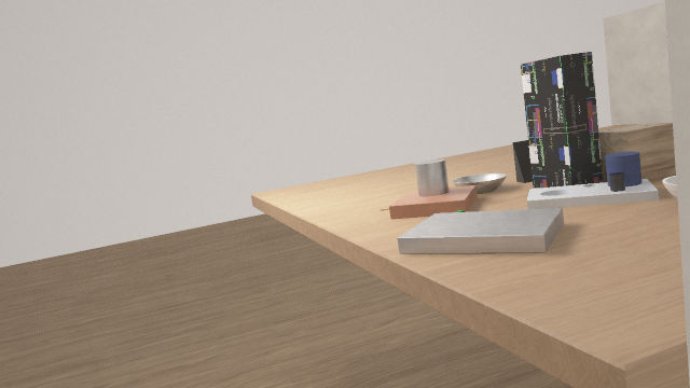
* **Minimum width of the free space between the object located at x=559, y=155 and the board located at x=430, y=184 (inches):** 3
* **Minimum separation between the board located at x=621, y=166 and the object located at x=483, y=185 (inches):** 3
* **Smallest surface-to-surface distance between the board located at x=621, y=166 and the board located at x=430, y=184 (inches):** 3
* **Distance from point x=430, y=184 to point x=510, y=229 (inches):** 10
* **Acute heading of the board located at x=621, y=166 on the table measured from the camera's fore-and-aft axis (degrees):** 68
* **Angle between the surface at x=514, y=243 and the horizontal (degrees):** 90
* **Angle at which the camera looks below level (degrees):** 8
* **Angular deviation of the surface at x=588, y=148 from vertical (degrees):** 0
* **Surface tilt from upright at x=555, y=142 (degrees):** 0
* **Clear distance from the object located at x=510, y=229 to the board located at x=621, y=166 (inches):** 3
